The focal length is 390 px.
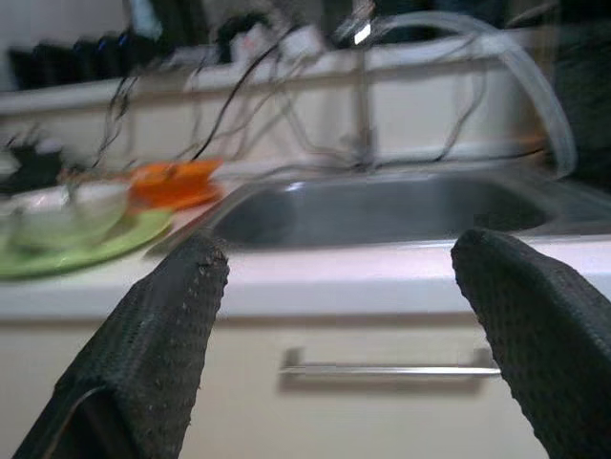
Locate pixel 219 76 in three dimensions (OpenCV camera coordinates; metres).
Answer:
(-0.191, -0.332, 0.822)

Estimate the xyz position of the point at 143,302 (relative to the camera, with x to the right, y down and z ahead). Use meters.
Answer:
(-0.030, 0.013, 0.071)

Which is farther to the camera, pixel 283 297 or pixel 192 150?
pixel 192 150

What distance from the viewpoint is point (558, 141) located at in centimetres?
61.9

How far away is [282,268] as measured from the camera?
0.39m

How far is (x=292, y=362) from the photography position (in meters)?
0.40

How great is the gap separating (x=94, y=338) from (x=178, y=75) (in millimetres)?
880

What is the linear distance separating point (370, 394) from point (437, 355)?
0.277 feet

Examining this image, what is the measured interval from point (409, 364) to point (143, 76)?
2.587ft

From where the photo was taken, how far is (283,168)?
88.8 cm

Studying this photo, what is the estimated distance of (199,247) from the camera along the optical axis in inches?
3.71

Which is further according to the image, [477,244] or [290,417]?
[290,417]

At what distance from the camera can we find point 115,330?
0.214 ft

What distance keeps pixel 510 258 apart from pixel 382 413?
0.38 metres

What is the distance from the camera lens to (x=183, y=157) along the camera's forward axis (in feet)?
2.97

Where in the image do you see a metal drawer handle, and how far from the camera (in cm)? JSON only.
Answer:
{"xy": [387, 368], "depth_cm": 37.8}

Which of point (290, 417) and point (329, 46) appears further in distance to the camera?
point (329, 46)

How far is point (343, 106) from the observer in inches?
32.69
